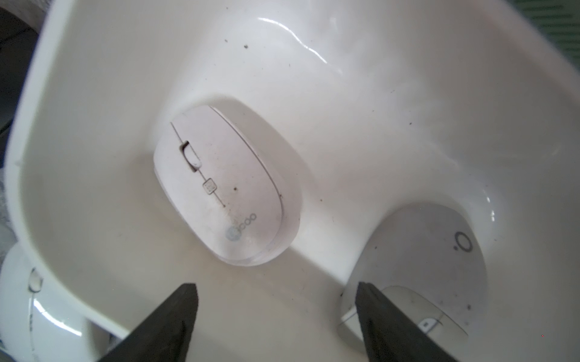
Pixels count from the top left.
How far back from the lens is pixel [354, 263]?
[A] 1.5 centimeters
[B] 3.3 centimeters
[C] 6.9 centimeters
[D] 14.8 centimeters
D
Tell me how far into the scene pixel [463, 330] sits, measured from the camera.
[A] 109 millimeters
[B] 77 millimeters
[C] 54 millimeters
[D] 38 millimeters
A
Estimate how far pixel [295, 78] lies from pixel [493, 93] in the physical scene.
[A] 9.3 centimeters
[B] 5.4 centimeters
A
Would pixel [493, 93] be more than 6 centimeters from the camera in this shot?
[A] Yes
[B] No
A
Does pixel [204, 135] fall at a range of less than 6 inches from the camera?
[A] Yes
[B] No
A
